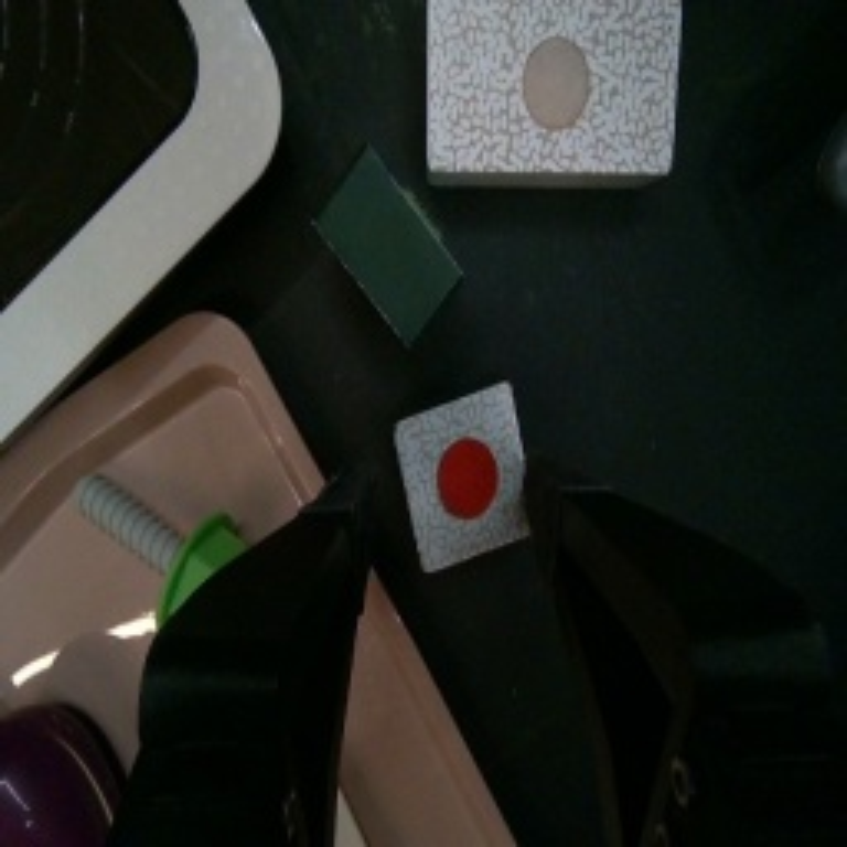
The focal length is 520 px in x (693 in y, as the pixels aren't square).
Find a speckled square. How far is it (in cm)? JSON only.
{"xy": [557, 67], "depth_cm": 13.8}
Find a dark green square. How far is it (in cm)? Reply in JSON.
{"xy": [392, 243], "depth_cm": 12.7}
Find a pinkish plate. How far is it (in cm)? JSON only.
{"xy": [233, 464], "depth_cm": 16.8}
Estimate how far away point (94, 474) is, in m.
0.17
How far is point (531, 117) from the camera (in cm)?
13.9
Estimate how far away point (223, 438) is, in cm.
16.7
